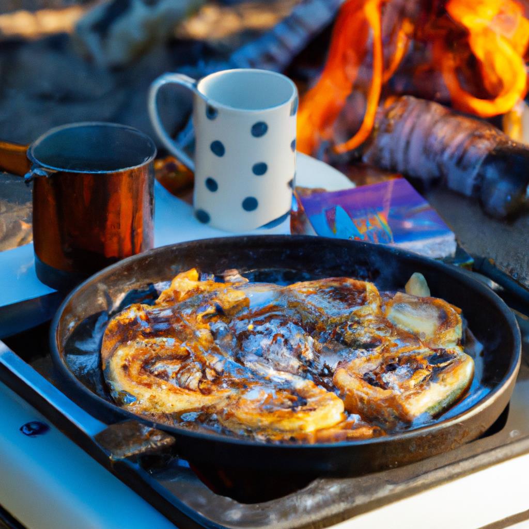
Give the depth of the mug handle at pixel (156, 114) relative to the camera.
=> 78.4 cm
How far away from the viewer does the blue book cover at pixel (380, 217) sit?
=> 73.8 cm
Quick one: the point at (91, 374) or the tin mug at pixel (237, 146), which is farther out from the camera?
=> The tin mug at pixel (237, 146)
